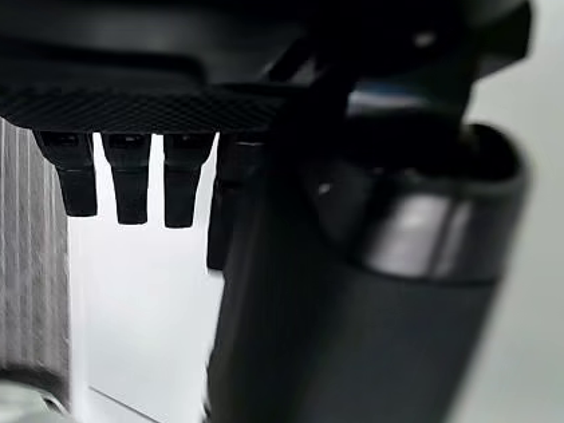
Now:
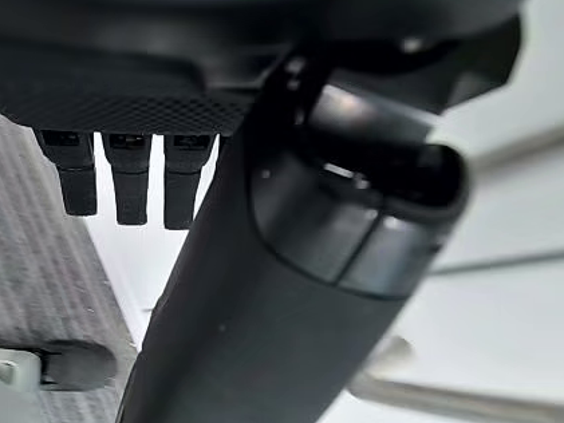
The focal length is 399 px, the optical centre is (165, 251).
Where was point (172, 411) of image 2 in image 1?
on the gripper
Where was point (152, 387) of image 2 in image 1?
on the gripper
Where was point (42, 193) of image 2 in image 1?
[39, 231]
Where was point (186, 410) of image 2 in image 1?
on the gripper
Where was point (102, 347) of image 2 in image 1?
hidden
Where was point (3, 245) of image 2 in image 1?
out of view
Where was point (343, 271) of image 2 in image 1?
on the gripper
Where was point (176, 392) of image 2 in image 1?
on the gripper
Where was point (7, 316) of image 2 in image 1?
out of view
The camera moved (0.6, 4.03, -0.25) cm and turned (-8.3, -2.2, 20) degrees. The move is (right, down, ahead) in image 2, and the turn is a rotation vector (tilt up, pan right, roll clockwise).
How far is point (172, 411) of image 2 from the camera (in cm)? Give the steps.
In image 1: it moves with the camera, so can't triangulate
Estimated depth ≈ 6.4 cm
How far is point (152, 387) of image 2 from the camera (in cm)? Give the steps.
In image 1: it moves with the camera, so can't triangulate
Estimated depth ≈ 6.6 cm
